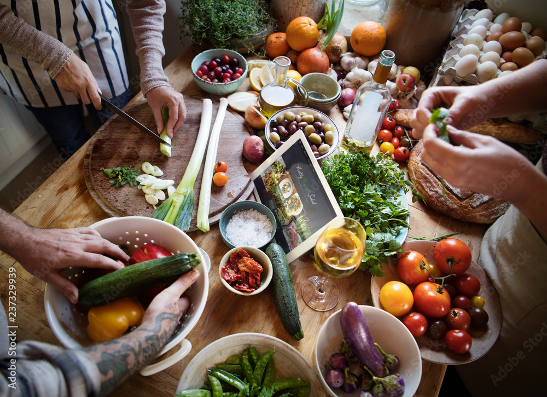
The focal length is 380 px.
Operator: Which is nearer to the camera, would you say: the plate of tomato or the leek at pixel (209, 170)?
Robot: Comparing the plate of tomato with the leek at pixel (209, 170), the nearer to the camera is the plate of tomato.
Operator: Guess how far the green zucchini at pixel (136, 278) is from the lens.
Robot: The camera sees the green zucchini at pixel (136, 278) at a depth of 55.6 centimetres.
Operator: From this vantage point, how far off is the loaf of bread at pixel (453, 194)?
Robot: The distance between the camera and the loaf of bread at pixel (453, 194) comes out to 78.2 centimetres.
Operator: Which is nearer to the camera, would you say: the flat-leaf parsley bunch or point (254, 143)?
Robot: Comparing how far the flat-leaf parsley bunch and point (254, 143) are from the camera, the nearer is the flat-leaf parsley bunch.
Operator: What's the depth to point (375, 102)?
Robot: From the viewpoint of this photo, point (375, 102) is 87.1 centimetres away.
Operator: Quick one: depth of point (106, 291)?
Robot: The camera depth at point (106, 291) is 54.5 centimetres.
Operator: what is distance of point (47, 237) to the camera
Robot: From where the picture was taken, point (47, 237) is about 56.5 centimetres away.
